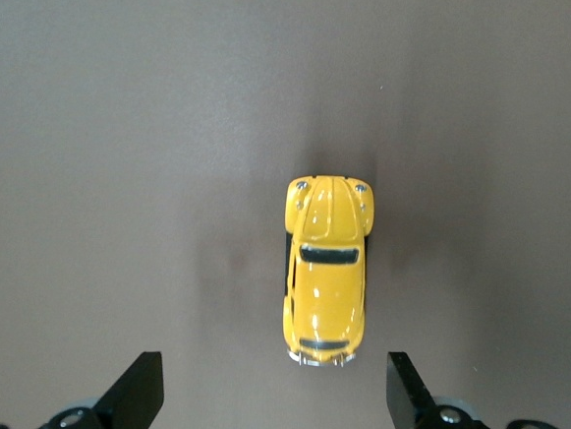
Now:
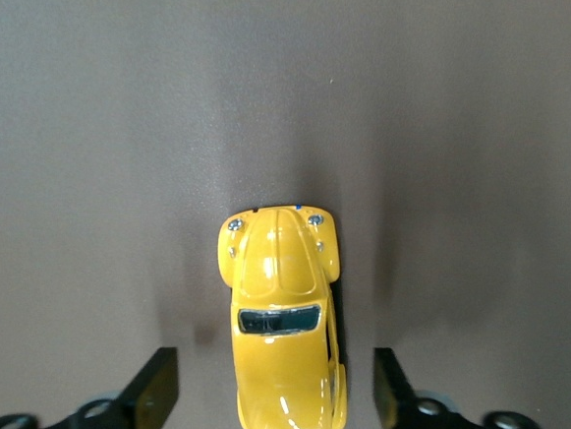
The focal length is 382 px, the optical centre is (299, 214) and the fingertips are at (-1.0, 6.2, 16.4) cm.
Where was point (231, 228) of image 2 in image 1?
[298, 187]
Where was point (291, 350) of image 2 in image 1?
[336, 277]
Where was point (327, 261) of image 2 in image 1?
[365, 219]
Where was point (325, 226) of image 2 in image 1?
[366, 194]
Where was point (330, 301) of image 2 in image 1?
[363, 247]
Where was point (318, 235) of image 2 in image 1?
[362, 199]
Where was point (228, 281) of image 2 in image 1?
[290, 224]
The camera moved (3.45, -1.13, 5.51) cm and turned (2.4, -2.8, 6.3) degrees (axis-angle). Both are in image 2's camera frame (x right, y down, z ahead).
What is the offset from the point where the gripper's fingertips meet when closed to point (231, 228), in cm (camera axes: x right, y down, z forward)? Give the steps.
Match in image 1: (298, 187)
Lens distortion: small
With the camera's turn undone = (298, 187) rotated by (-2.4, 2.8, -6.3) degrees = (315, 202)
Shift in x = 315 - 231 = 84 px
Pixels from centre = 315 - 299 = 16 px
Depth = (focal length * move right - pixels from centre * move ahead) / shift = (382 * 3.45 - 16 * 5.51) / 84 = (1317.9 - 88.16) / 84 = 1229.74 / 84 = 14.6 cm
Right of the camera = (x - centre x) * depth / focal length = (231 - 299) * 14.6 / 382 = -2.6 cm
Down from the camera = (y - centre y) * depth / focal length = (228 - 214) * 14.6 / 382 = 0.5 cm
Offset = (right, down, depth) - fingertips = (-2.6, 0.5, 14.6) - (-1.0, 6.2, 16.4) = (-1.6, -5.7, -1.8) cm
Between the fingers? no
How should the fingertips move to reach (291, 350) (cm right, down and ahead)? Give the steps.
Match in image 1: (336, 277)
Lens distortion: small
With the camera's turn undone = (336, 277) rotated by (-2.4, 2.8, -6.3) degrees = (363, 288)
Shift in x = 363 - 291 = 72 px
Pixels from centre = 363 - 299 = 64 px
Depth = (focal length * move right - pixels from centre * move ahead) / shift = (382 * 3.45 - 64 * 5.51) / 72 = (1317.9 - 352.64) / 72 = 965.26 / 72 = 13.4 cm
Right of the camera = (x - centre x) * depth / focal length = (291 - 299) * 13.4 / 382 = -0.3 cm
Down from the camera = (y - centre y) * depth / focal length = (350 - 214) * 13.4 / 382 = 4.8 cm
Offset = (right, down, depth) - fingertips = (-0.3, 4.8, 13.4) - (-1.0, 6.2, 16.4) = (0.7, -1.4, -3.0) cm
Between the fingers? maybe
